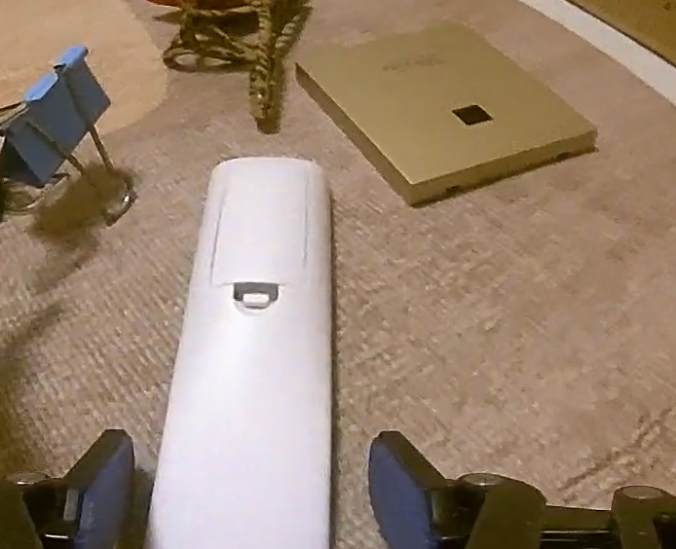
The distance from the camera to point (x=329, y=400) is 17.4 cm.
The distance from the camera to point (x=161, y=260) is 21.7 cm.
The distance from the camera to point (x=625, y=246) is 22.9 cm.
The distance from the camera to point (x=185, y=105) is 27.5 cm.
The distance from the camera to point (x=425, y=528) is 10.3 cm.
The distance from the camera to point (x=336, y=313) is 20.5 cm.
